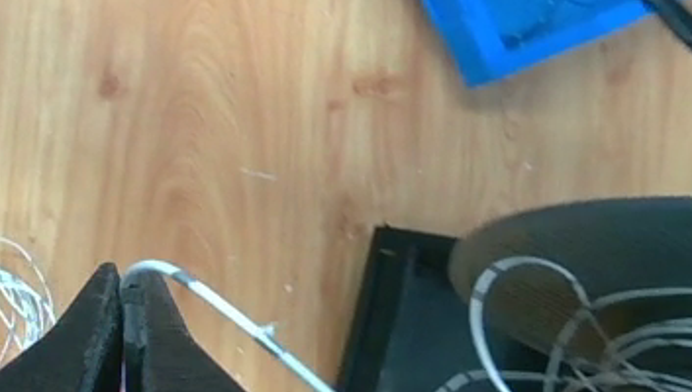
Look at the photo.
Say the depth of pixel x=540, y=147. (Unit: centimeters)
59.6 cm
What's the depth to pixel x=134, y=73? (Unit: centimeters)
48.9 cm
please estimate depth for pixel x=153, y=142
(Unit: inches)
19.3 in
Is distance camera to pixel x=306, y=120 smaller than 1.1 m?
yes
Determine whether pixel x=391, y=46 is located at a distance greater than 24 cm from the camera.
yes
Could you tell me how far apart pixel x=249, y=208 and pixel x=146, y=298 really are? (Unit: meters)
0.389 m
